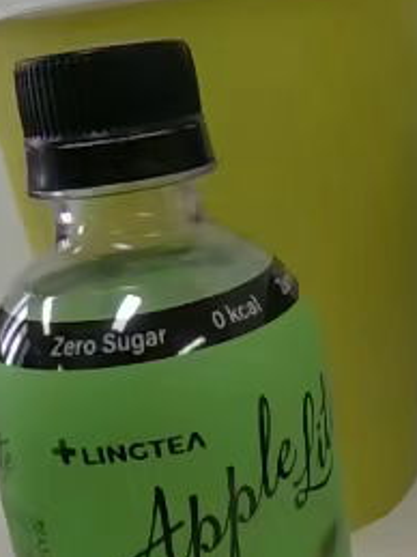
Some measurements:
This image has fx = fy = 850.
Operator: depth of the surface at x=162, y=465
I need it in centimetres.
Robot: 12.7 cm
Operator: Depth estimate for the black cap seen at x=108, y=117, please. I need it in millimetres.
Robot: 129 mm
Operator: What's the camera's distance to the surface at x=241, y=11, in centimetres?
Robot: 28.6 cm
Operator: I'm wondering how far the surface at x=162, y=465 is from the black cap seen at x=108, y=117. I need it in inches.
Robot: 2.1 in
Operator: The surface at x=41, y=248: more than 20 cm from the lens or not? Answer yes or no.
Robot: yes
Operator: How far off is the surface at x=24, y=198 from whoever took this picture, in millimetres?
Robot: 354 mm
